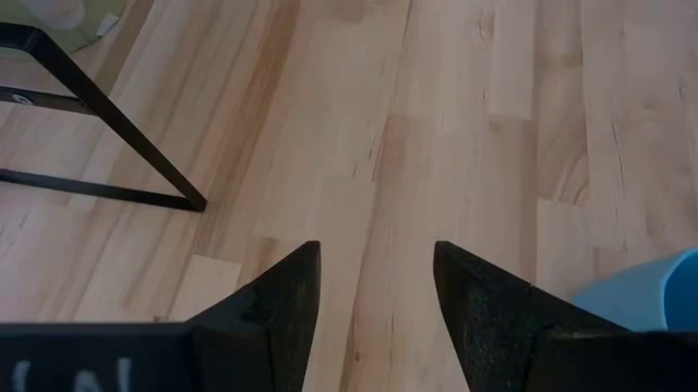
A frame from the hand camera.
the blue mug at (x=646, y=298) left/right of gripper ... right
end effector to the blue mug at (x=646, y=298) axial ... 6.5 centimeters
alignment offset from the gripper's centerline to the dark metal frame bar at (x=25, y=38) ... 13.5 centimeters to the left, then 6.8 centimeters up
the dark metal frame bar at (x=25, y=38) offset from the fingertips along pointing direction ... 5.0 centimeters
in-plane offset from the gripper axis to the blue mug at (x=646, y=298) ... 15.1 centimeters to the right, then 6.1 centimeters down
